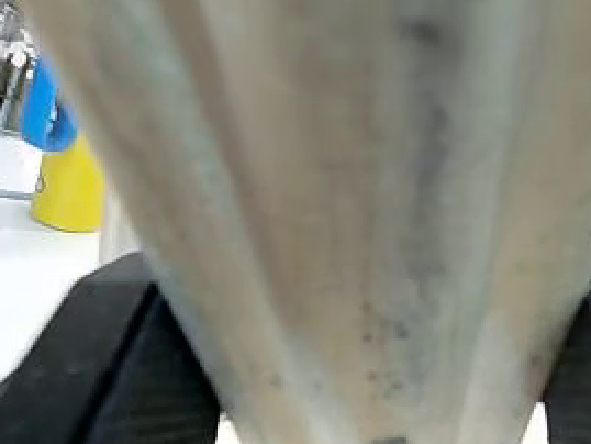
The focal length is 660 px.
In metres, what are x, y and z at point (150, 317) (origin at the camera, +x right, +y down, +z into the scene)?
(-0.015, 0.010, 0.073)

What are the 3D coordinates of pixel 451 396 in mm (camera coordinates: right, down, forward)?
(18, 20, 74)

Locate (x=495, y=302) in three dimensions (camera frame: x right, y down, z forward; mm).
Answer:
(20, 8, 64)

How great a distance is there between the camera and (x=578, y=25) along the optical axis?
4.7 cm

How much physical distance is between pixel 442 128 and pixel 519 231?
0.015 meters

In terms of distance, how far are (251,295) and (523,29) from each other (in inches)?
1.42

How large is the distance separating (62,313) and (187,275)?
17 mm

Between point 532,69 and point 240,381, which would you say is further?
point 240,381

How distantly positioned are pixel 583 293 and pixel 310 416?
0.034m

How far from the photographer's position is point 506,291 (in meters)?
0.064

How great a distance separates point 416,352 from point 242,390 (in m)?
0.022

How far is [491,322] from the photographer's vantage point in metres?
0.066

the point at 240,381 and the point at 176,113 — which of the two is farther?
the point at 240,381

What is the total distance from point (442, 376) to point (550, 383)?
0.021m

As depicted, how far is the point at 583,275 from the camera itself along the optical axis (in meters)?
0.066

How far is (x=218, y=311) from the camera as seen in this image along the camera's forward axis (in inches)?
2.75

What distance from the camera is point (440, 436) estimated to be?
0.080 m

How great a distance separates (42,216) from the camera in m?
0.687

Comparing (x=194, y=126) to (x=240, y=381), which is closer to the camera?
(x=194, y=126)

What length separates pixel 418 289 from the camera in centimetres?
6.3

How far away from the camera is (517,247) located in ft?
0.198
